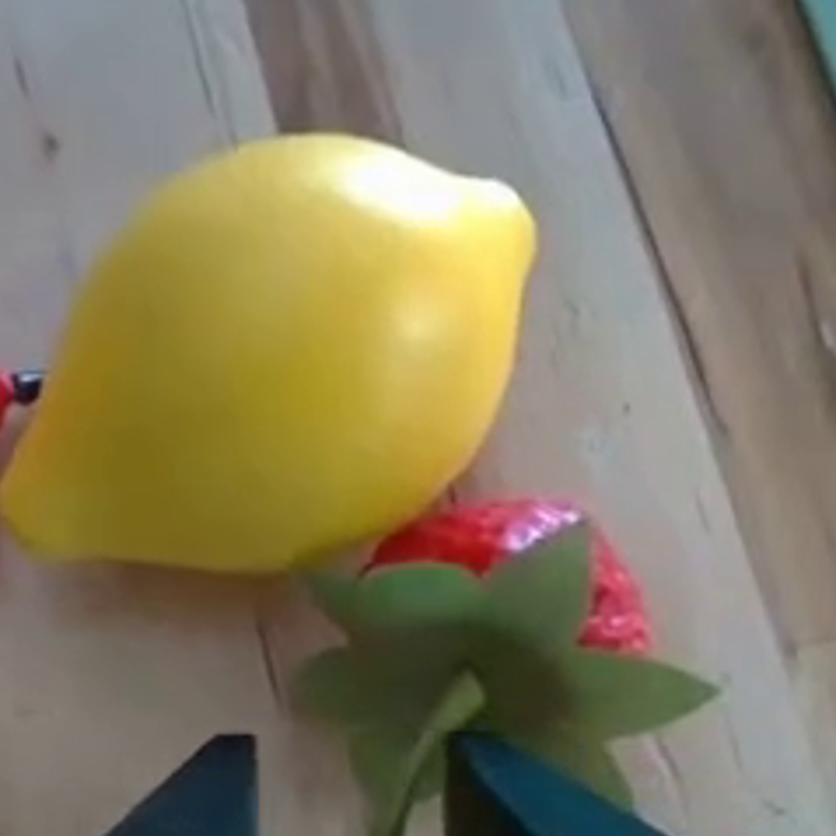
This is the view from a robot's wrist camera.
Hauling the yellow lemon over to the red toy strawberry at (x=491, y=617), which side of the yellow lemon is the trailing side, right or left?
left

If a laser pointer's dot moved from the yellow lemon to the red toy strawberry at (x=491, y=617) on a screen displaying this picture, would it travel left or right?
right

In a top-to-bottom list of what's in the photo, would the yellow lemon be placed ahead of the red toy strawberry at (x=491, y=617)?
yes

